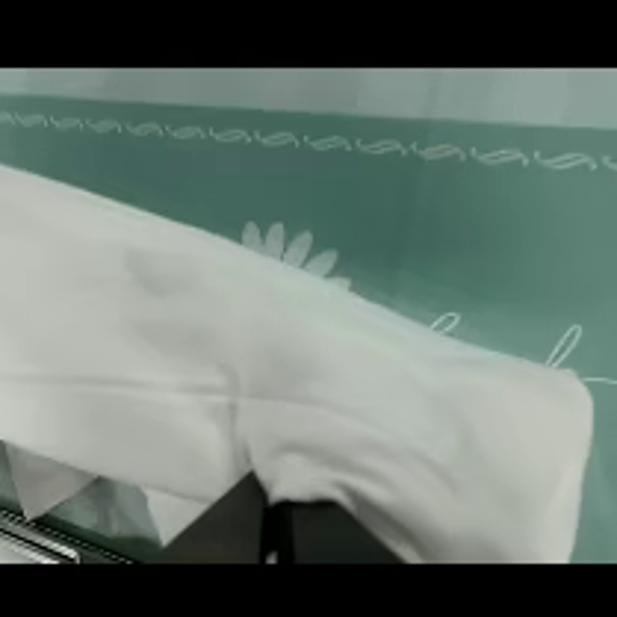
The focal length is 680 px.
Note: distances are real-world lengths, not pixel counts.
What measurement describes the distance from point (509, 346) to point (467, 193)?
3.67 inches

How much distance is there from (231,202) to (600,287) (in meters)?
0.233

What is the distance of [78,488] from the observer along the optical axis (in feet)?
1.607

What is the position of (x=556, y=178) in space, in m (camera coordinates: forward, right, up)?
(0.394, 0.138, 0.072)

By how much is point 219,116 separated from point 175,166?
46mm

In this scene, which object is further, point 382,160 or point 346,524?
point 382,160

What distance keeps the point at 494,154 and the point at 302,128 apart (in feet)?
0.399

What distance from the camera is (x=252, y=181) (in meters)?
0.457

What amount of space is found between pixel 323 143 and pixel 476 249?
12.0cm

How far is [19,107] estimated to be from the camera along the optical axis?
0.535 metres

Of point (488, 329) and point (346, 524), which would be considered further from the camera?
point (488, 329)

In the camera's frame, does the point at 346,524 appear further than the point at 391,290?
No

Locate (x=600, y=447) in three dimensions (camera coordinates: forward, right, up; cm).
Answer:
(37.4, 15.8, -7.5)

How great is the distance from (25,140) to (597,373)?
1.450ft

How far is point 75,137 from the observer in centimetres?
51.0

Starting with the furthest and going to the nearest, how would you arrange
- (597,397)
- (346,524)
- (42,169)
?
(42,169) → (597,397) → (346,524)

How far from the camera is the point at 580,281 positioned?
38.5cm

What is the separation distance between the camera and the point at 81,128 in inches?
20.02

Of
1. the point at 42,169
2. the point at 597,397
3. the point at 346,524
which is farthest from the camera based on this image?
the point at 42,169

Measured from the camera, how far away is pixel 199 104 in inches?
18.63

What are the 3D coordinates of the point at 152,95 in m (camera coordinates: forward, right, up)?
(0.487, -0.112, 0.151)

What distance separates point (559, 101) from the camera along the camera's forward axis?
399 millimetres

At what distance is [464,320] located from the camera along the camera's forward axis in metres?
0.404
